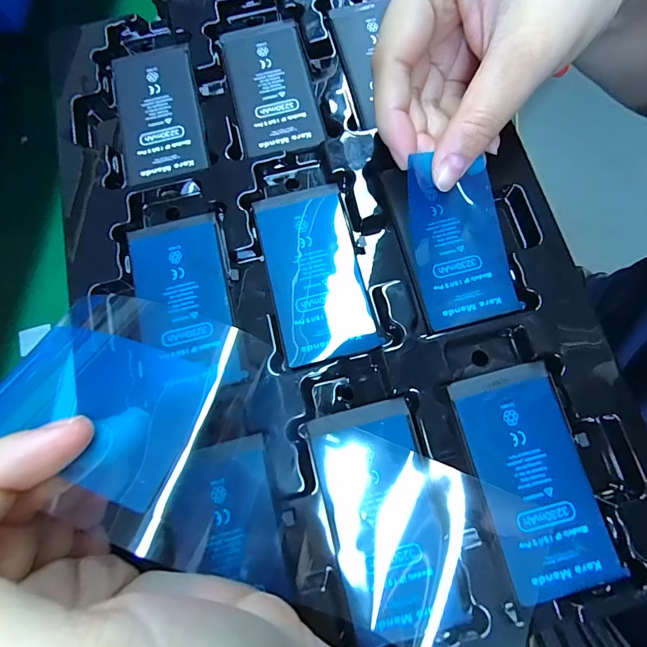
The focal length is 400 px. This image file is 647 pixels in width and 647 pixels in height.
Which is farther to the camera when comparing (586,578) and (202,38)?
(202,38)

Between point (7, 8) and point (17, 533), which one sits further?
point (7, 8)

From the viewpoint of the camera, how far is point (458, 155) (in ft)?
0.541

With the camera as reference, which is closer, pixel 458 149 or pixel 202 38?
pixel 458 149

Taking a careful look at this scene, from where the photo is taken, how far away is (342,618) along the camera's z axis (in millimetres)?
154

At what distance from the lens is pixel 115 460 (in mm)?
123

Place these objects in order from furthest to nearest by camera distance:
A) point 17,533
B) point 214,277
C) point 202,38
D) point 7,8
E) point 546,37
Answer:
point 7,8, point 202,38, point 214,277, point 546,37, point 17,533

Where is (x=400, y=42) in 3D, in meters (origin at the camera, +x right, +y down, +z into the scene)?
(0.029, -0.108, 0.148)

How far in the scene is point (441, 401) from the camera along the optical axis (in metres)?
0.172

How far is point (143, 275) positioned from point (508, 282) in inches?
6.80

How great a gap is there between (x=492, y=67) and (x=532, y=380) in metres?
0.128

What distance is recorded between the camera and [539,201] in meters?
0.183

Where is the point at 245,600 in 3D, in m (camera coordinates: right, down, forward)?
(-0.024, 0.085, 0.129)

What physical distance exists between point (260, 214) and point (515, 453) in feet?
0.519

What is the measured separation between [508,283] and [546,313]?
2.1 cm

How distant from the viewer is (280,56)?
8.55 inches

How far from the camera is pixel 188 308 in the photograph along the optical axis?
190 millimetres

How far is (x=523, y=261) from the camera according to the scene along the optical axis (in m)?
0.179

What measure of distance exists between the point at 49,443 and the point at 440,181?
0.543ft

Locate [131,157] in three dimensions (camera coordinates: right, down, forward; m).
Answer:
(-0.100, -0.087, 0.210)

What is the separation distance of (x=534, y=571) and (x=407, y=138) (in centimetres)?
18.0

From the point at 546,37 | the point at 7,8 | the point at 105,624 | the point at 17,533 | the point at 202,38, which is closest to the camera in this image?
the point at 105,624

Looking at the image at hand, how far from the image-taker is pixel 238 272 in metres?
0.195
